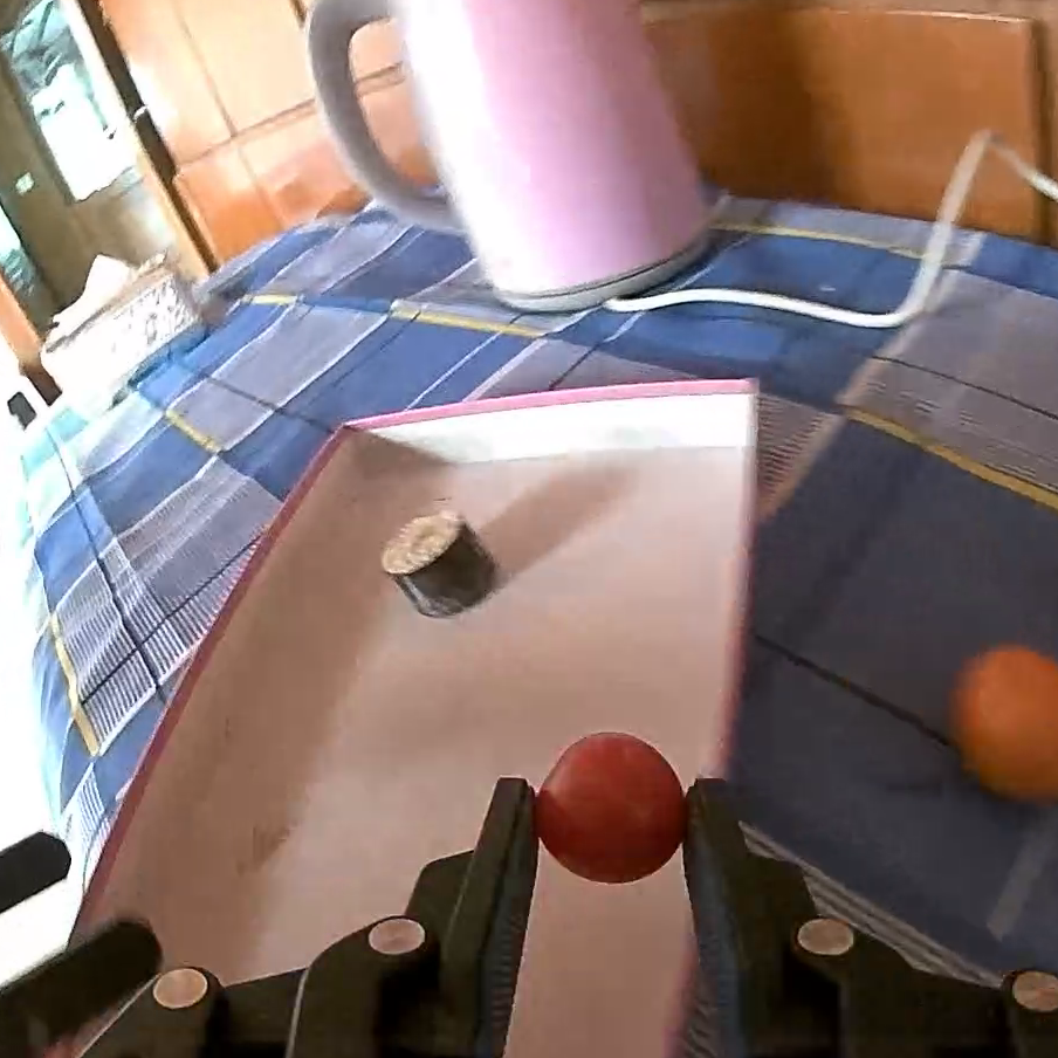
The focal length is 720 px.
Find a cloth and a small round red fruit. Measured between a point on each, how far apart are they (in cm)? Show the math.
Cloth: at (939, 464), depth ≈ 23.9 cm
Small round red fruit: at (613, 817), depth ≈ 11.0 cm
Offset across the image ≈ 14.6 cm
Depth offset = 23.9 − 11.0 = 12.9 cm
Distance = √(offset across the image² + depth offset²) = √(14.6² + 12.9²) = 19.5 cm
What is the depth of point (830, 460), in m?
0.251
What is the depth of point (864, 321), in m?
0.300
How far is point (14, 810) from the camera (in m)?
0.266
